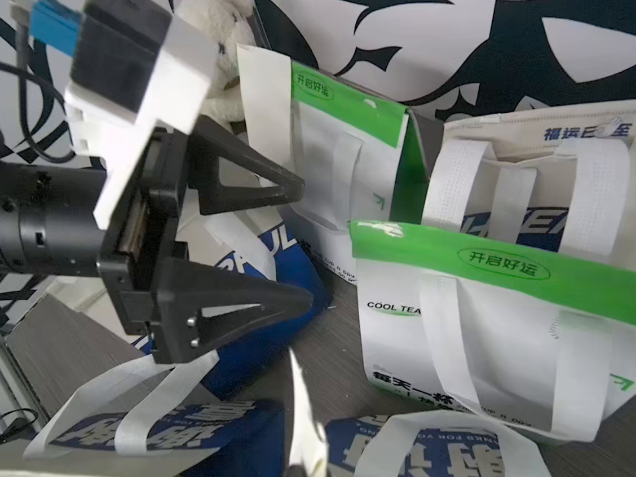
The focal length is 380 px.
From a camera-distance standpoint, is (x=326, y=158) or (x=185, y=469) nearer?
(x=185, y=469)

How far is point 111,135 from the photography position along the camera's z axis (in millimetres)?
155

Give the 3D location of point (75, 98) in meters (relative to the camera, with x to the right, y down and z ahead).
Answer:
(-0.088, -0.047, 0.143)

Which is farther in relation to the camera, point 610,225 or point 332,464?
point 332,464

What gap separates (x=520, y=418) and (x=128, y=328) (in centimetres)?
27.0

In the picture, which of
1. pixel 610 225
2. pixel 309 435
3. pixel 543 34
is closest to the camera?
pixel 309 435

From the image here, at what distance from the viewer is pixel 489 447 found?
0.904ft

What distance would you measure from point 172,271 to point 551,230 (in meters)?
0.297

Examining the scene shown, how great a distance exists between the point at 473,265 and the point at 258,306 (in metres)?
0.130

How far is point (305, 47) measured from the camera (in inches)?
29.68

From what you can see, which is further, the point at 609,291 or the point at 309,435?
the point at 609,291

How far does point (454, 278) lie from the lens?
0.238 meters

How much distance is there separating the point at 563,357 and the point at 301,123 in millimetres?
285

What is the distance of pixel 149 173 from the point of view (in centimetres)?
20.3

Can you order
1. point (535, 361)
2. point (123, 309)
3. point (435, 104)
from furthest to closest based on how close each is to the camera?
point (435, 104), point (535, 361), point (123, 309)

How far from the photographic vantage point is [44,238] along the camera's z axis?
19.3 cm

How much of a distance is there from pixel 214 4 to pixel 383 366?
48.9cm

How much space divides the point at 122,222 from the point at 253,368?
0.320 metres

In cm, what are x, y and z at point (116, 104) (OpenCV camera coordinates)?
(-7.5, -4.6, 14.6)

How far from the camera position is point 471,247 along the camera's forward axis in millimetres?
224

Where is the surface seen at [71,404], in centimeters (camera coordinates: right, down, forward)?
(-20.6, 13.0, 30.9)

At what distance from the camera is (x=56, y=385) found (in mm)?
569

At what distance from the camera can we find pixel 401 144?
1.044ft
